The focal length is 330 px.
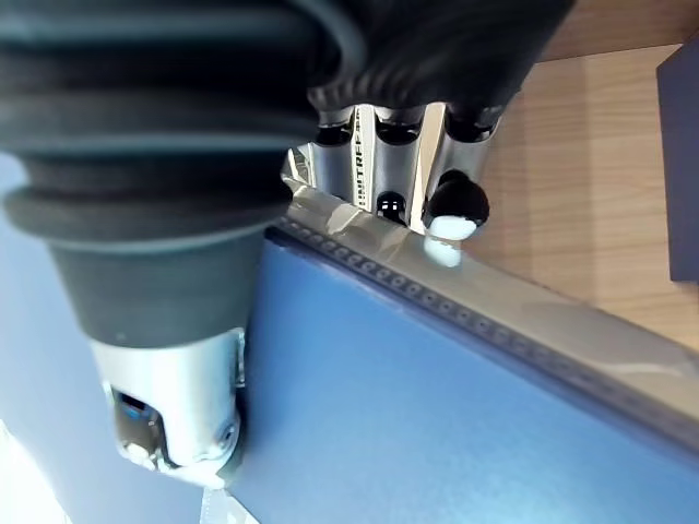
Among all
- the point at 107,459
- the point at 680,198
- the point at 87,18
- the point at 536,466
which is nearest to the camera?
the point at 87,18

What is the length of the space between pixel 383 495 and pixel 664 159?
1.982 ft

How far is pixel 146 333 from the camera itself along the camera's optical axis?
0.217 feet

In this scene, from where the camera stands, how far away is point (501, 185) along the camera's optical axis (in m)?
0.484

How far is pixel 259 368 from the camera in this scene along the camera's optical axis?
85mm

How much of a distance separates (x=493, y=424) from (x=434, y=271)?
0.106 feet

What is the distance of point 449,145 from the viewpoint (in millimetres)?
108

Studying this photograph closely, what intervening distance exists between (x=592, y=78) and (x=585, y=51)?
0.037 m

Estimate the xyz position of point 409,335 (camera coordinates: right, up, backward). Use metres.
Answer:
(0.013, -0.012, -0.064)

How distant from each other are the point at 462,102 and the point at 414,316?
0.062 meters

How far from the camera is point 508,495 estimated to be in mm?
66

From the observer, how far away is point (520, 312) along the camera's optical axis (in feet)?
0.220

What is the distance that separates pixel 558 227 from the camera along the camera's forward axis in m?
0.472

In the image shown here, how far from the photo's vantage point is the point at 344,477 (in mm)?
80

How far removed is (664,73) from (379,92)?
1.897ft

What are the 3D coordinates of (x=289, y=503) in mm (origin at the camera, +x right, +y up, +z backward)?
(-15, -66, -95)

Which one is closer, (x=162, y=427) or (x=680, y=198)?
(x=162, y=427)

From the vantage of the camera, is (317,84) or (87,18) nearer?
(87,18)

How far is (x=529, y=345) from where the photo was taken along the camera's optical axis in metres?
0.061

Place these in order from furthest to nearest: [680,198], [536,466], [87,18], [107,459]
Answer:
[680,198] → [107,459] → [536,466] → [87,18]

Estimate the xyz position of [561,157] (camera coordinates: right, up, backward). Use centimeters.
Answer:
(31.8, 17.1, -46.9)

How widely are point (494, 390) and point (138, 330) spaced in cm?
7.0

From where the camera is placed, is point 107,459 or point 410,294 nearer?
point 410,294
